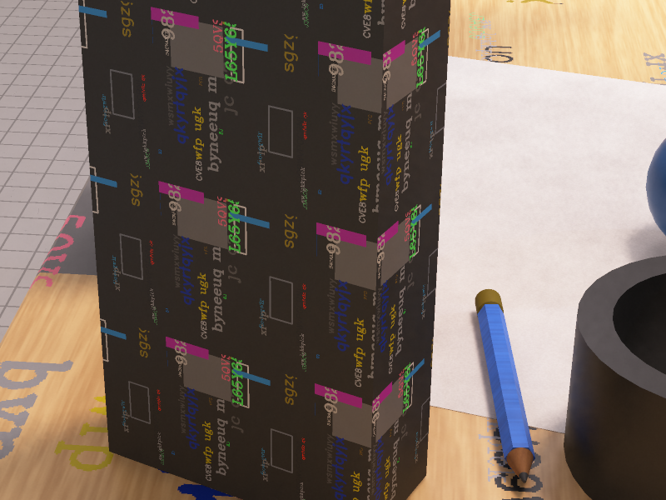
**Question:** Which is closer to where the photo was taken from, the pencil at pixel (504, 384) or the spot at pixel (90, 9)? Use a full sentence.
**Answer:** Between the pencil at pixel (504, 384) and the spot at pixel (90, 9), the one closer to the camera is the spot at pixel (90, 9).

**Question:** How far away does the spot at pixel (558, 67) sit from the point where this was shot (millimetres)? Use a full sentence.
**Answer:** Seen from the camera, the spot at pixel (558, 67) lies at a depth of 782 mm.

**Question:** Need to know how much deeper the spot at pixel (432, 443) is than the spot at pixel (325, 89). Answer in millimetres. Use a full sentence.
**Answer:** In this image, the spot at pixel (432, 443) is behind the spot at pixel (325, 89) by roughly 104 mm.

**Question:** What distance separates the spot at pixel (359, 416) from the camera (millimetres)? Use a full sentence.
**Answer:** The distance from the camera to the spot at pixel (359, 416) is 418 mm.

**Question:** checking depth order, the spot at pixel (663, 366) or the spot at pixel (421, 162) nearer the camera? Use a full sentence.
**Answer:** Of the two, the spot at pixel (663, 366) and the spot at pixel (421, 162), the one nearest the camera is the spot at pixel (421, 162).

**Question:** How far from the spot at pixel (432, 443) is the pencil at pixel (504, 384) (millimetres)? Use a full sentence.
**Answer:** As the crow flies, the pencil at pixel (504, 384) to the spot at pixel (432, 443) is 34 mm.

